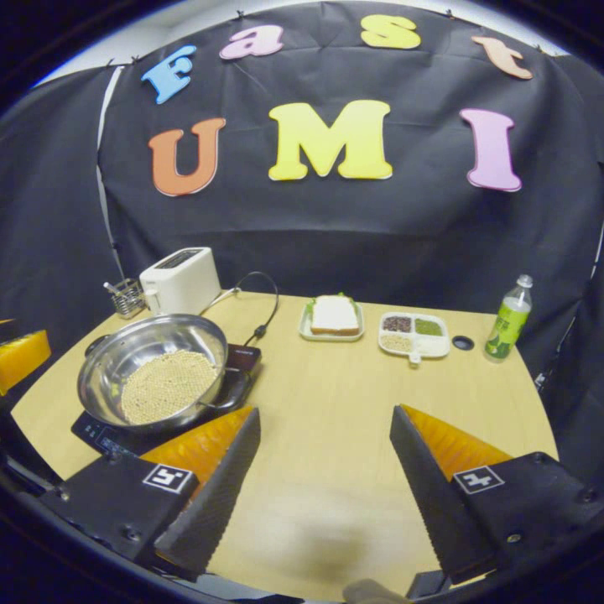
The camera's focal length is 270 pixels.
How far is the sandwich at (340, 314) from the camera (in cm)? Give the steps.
Physical span ≈ 10.3 cm
Opposite edges: (312, 314), (356, 314)
Span in the image = 356 − 312 = 44 px
Depth = focal length × physical span / span in the image = 270 × 10.3 / 44 = 63.2 cm
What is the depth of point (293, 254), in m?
0.831
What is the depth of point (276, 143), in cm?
68.0
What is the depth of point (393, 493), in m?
0.274
